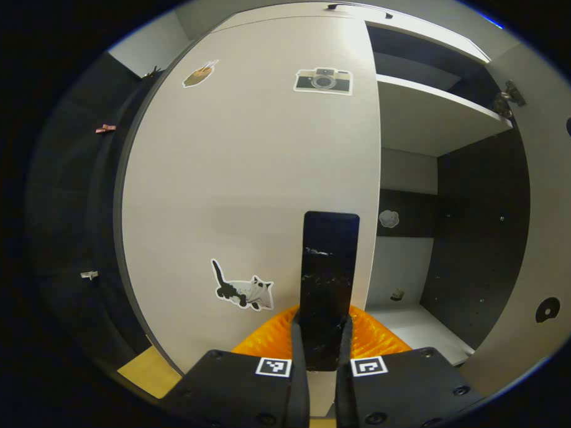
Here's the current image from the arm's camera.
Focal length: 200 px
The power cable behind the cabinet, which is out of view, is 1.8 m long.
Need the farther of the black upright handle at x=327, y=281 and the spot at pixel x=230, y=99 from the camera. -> spot at pixel x=230, y=99
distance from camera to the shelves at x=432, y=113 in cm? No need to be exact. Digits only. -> 20
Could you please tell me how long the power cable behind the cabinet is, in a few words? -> 1.8 m
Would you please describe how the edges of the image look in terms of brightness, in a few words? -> Dark, with heavy vignetting
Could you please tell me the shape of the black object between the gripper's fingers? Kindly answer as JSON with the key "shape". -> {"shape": "upright rectangle with rounded corners"}
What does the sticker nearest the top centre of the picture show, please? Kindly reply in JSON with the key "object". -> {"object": "camera"}
